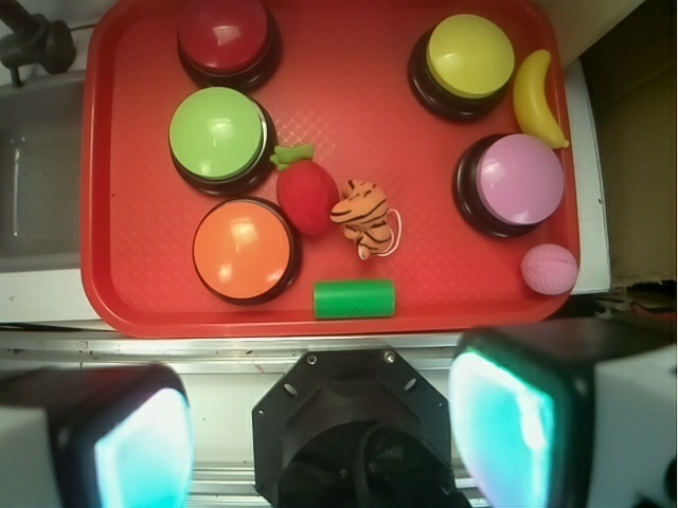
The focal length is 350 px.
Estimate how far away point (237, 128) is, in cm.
27.3
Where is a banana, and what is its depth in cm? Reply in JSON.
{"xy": [539, 97], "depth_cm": 28.0}
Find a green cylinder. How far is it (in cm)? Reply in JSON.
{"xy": [355, 300], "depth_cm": 27.8}
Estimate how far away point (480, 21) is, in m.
0.274
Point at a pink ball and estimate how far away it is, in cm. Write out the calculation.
Location: (550, 270)
Edge pixels: (520, 269), (577, 269)
Size in pixels = 577 - 520 = 57 px
Physical size ≈ 4.4 cm
Depth = focal length × physical size / size in pixels = 350 × 4.4 / 57 = 27.0 cm
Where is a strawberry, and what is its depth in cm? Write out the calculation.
Location: (305, 193)
Edge pixels: (300, 145), (313, 235)
Size in pixels = √((313 - 300)² + (235 - 145)²) = 91 px
Physical size ≈ 7.2 cm
Depth = focal length × physical size / size in pixels = 350 × 7.2 / 91 = 27.7 cm
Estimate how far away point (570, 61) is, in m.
0.294
